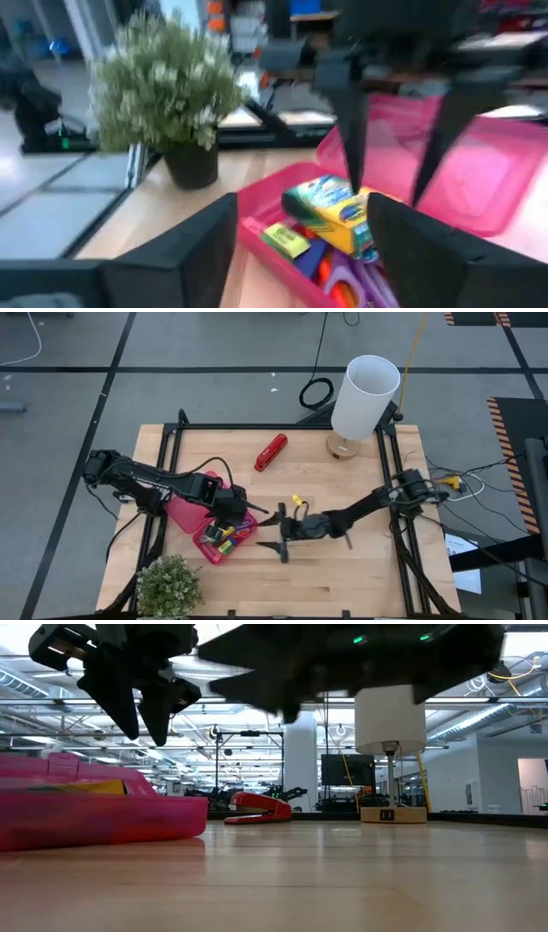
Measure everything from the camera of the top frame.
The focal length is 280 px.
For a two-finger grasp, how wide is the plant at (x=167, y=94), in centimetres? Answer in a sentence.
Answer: The estimated width of the plant at (x=167, y=94) is 14.9cm.
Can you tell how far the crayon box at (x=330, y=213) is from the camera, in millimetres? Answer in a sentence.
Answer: The camera is separated from the crayon box at (x=330, y=213) by 248mm.
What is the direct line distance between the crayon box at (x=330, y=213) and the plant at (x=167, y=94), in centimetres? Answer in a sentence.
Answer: Measured point to point, the crayon box at (x=330, y=213) and the plant at (x=167, y=94) are 20.1cm apart.
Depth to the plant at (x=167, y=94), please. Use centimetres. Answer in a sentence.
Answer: The plant at (x=167, y=94) has a depth from the camera of 28.7cm.
